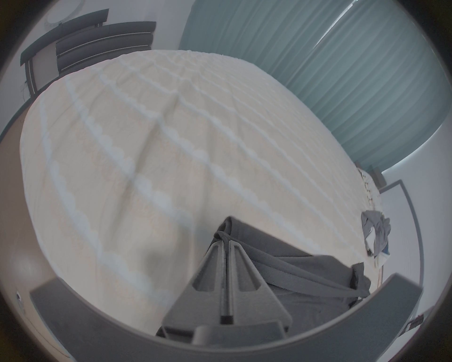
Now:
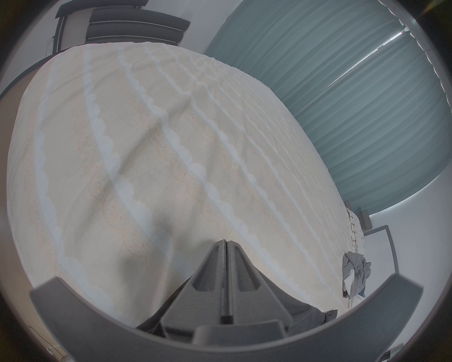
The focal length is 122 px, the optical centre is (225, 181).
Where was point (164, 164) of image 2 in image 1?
[171, 156]
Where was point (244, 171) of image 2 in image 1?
[243, 147]
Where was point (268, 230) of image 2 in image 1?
[277, 196]
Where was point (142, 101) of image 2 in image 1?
[136, 110]
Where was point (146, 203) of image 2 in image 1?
[164, 190]
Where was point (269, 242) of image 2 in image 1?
[280, 206]
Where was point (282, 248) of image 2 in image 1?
[294, 210]
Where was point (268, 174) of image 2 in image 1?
[267, 145]
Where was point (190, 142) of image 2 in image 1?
[189, 133]
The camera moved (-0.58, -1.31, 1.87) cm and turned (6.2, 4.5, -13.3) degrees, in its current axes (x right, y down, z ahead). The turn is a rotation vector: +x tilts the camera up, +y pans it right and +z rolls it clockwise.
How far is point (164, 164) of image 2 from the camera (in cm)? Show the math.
Same point in image 1: (171, 156)
Lens distortion: small
With the camera's turn undone = (171, 156) rotated by (-6.2, -4.5, 13.3) degrees = (166, 156)
Shift in y = 156 − 164 = -8 px, too small to triangulate
Depth ≈ 12.3 cm
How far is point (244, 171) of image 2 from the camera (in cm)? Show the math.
Same point in image 1: (243, 147)
Lens distortion: small
With the camera's turn undone = (243, 147) rotated by (-6.2, -4.5, 13.3) degrees = (239, 165)
Shift in y = 165 − 171 = -6 px, too small to triangulate
Depth ≈ 19.5 cm
